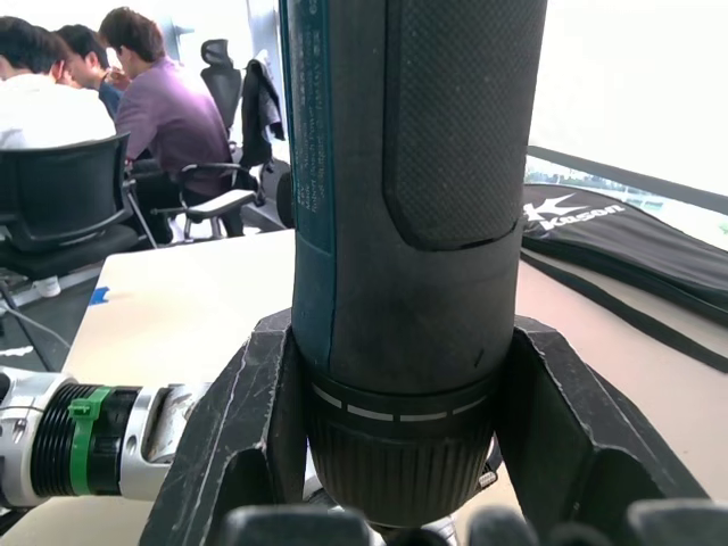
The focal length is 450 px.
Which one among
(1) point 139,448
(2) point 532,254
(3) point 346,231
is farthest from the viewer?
(2) point 532,254

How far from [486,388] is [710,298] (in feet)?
1.61

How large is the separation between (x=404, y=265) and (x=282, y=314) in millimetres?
32

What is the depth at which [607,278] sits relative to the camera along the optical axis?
20.81 inches

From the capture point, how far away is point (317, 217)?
6.5cm

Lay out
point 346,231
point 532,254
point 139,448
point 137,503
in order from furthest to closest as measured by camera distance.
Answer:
point 532,254 → point 137,503 → point 139,448 → point 346,231

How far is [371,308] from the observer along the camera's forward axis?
6.5 cm

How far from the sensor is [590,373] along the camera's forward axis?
2.62 inches

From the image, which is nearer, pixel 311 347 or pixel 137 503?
pixel 311 347

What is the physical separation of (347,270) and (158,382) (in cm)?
38.5

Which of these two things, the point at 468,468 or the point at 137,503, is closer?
the point at 468,468

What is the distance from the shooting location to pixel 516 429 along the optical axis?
2.96 inches

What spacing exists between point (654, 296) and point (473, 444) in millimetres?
505

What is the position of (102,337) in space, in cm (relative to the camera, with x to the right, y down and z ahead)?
(-27.1, 6.7, 45.5)

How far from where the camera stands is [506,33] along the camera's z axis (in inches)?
2.22

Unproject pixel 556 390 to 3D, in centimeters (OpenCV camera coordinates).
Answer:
(2.7, 1.7, 6.4)

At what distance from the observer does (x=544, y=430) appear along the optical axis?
0.07m

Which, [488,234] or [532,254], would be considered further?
[532,254]

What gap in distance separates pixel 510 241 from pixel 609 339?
16.78 inches

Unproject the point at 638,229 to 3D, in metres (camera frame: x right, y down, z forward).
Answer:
(0.368, -0.057, 0.598)

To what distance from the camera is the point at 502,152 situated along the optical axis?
0.202ft

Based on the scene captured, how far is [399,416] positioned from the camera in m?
0.07

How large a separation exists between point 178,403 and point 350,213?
0.716 ft
